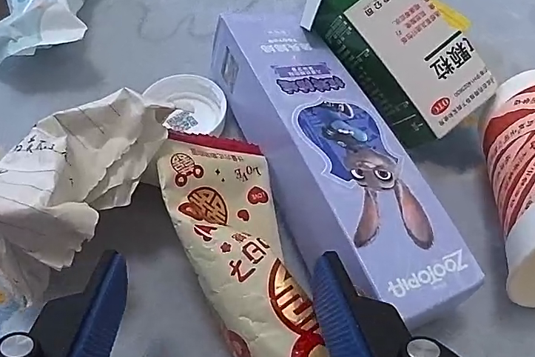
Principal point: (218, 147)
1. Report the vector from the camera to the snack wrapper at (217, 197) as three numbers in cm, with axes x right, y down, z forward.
(-0.1, 1.7, 15.2)
